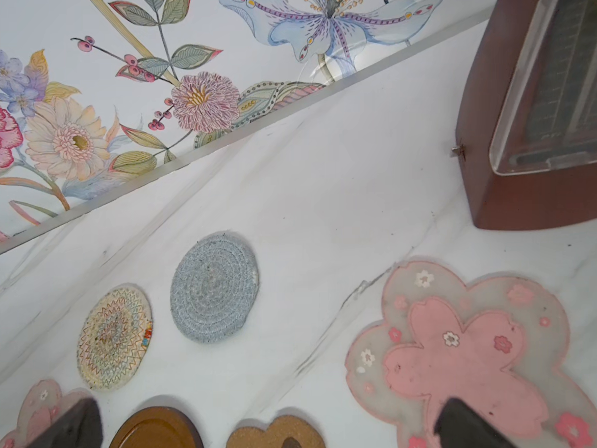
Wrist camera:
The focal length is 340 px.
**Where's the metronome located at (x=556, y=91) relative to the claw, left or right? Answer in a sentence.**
With the gripper as reference, the metronome located at (x=556, y=91) sits to the right.

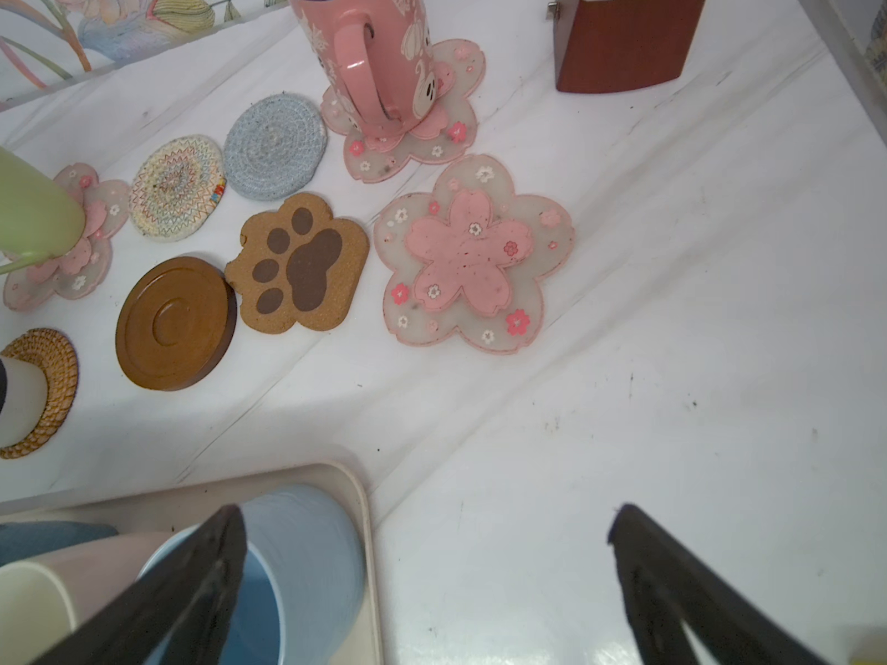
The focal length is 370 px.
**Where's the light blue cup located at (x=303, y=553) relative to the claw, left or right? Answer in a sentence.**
With the gripper as reference, the light blue cup located at (x=303, y=553) sits to the left.

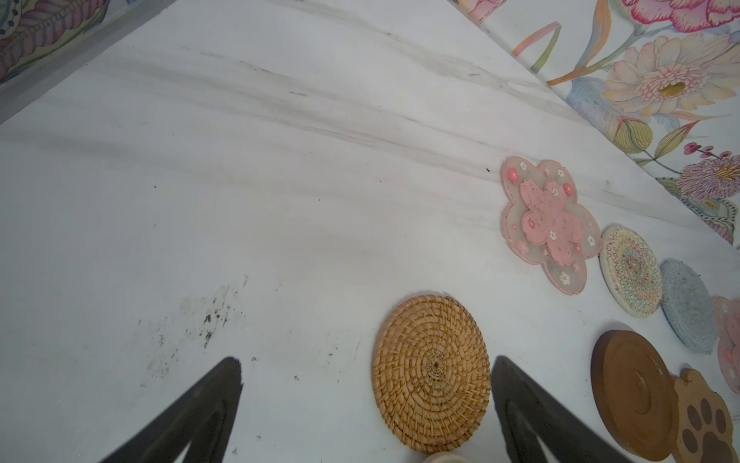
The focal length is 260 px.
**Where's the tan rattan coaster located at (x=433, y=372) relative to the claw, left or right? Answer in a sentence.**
With the gripper as reference, the tan rattan coaster located at (x=433, y=372) sits to the right.

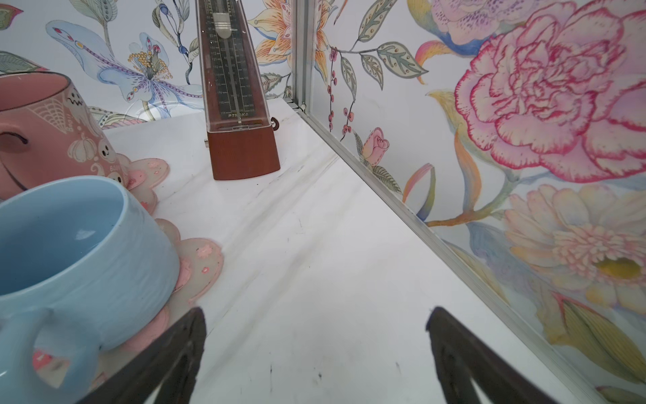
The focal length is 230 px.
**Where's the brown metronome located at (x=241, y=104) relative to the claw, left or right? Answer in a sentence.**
With the gripper as reference, the brown metronome located at (x=241, y=104) sits to the left.

